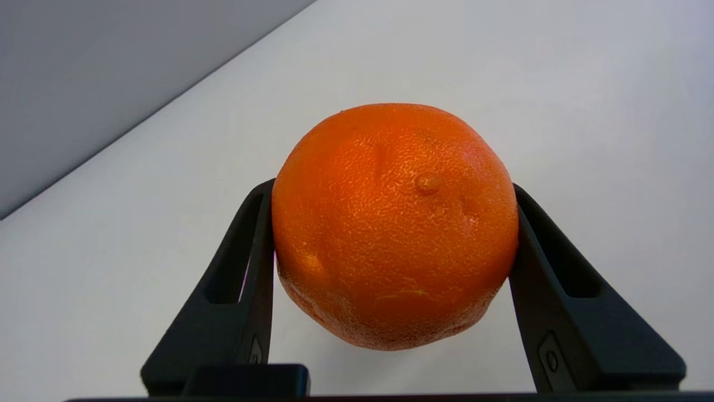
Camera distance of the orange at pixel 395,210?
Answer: 8.1cm, roughly.
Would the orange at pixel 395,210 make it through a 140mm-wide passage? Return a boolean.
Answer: True
